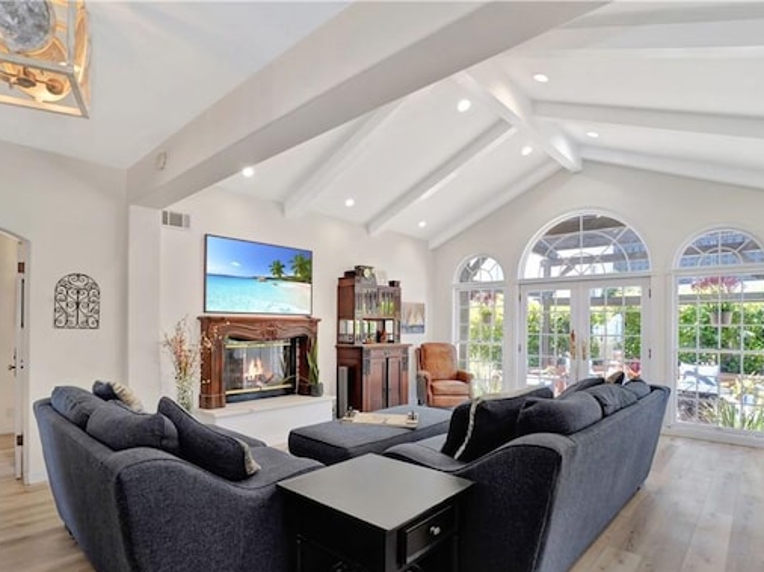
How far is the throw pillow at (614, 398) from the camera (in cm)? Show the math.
Opposite edges: (584, 391), (637, 399)
Physical span ≈ 33.7 cm
Apparent span = sqrt((637 - 584)^2 + (399 - 391)^2) = 54 px
Focal length ≈ 450 px
Depth = focal length * physical span / apparent span = 450 * 33.7 / 54 = 280.8 cm
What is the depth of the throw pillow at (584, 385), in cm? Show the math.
Opposite edges: (557, 396), (605, 380)
Physical span ≈ 36.8 cm
Apparent span = sqrt((605 - 557)^2 + (396 - 380)^2) = 51 px
Depth = focal length * physical span / apparent span = 450 * 36.8 / 51 = 324.7 cm
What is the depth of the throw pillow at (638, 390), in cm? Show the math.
Opposite edges: (627, 381), (646, 396)
Physical span ≈ 17.9 cm
Apparent span = sqrt((646 - 627)^2 + (396 - 381)^2) = 24 px
Depth = focal length * physical span / apparent span = 450 * 17.9 / 24 = 335.6 cm
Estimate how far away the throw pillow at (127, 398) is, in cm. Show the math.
Opposite edges: (109, 382), (144, 411)
Physical span ≈ 29.3 cm
Apparent span = sqrt((144 - 109)^2 + (411 - 382)^2) = 45 px
Depth = focal length * physical span / apparent span = 450 * 29.3 / 45 = 293.0 cm
